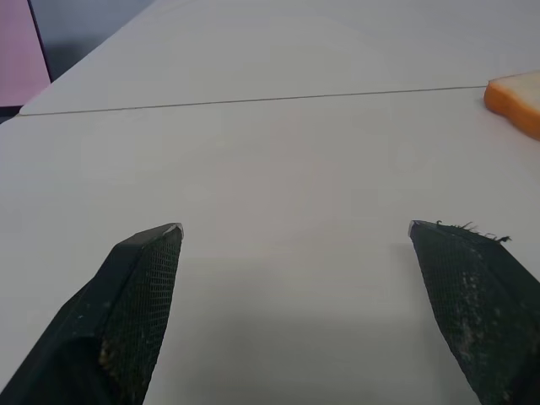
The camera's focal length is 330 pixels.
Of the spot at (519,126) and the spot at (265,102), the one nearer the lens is the spot at (519,126).
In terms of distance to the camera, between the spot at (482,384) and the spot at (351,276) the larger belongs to the spot at (351,276).
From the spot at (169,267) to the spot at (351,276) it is 5.9 centimeters.
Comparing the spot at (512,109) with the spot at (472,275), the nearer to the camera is the spot at (472,275).
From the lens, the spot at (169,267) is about 8.9 centimeters away.
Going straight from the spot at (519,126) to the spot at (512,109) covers 1.1 centimeters.
